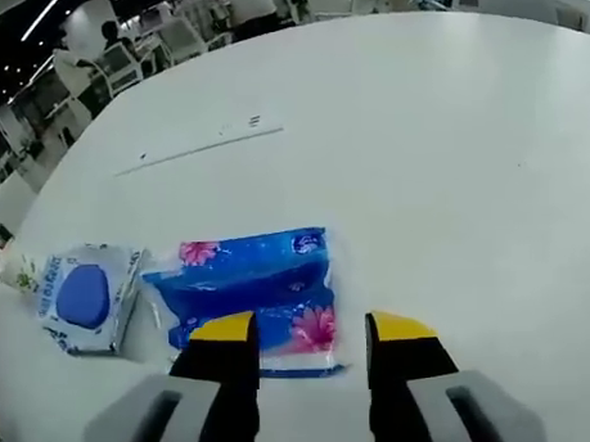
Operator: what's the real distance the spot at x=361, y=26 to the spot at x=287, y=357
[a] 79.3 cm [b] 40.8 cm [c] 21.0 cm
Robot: a
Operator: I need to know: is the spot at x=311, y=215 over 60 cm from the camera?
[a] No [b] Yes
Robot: a
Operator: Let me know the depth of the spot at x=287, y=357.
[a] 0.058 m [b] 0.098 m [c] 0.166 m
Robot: c
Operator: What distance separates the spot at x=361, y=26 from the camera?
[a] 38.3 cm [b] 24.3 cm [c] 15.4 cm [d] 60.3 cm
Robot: d
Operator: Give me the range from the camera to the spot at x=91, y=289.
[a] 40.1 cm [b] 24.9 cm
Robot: b
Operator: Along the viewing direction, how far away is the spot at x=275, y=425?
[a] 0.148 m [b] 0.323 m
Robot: a
